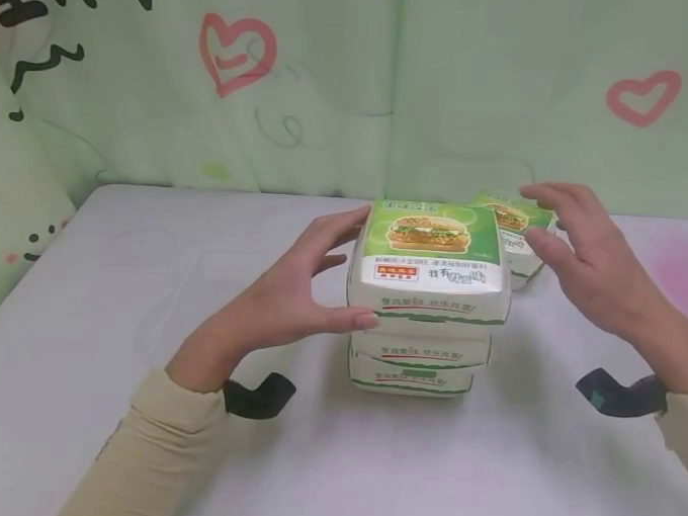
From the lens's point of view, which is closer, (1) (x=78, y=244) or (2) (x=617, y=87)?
(2) (x=617, y=87)

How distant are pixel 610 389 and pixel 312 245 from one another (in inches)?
10.24

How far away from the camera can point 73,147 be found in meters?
0.71

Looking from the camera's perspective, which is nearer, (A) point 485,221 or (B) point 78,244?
(A) point 485,221

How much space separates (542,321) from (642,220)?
297 millimetres

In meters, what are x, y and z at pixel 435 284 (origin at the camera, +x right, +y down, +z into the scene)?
(0.065, 0.021, 0.348)

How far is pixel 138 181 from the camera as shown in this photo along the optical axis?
2.479ft

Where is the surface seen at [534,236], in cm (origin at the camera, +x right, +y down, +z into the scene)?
(14.0, -1.7, 35.4)

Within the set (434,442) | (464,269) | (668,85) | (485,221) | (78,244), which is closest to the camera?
(464,269)

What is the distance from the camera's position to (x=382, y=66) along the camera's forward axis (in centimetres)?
56.0

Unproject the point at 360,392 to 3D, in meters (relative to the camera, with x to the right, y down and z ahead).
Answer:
(0.018, 0.151, 0.516)

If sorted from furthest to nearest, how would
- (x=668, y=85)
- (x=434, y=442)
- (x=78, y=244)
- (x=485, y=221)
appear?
1. (x=78, y=244)
2. (x=668, y=85)
3. (x=434, y=442)
4. (x=485, y=221)

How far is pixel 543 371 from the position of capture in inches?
20.69

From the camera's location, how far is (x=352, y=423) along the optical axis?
49.7 centimetres

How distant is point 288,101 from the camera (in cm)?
63.4

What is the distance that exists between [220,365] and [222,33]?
17.32 inches

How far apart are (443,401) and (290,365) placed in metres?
0.16

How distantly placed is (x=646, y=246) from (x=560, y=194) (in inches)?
14.70

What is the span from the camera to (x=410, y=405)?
1.667ft

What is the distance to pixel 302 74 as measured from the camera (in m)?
0.60

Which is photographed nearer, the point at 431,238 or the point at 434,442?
the point at 431,238

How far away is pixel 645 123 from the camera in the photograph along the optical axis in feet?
1.94

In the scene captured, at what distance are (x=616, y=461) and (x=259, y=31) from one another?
2.054 feet
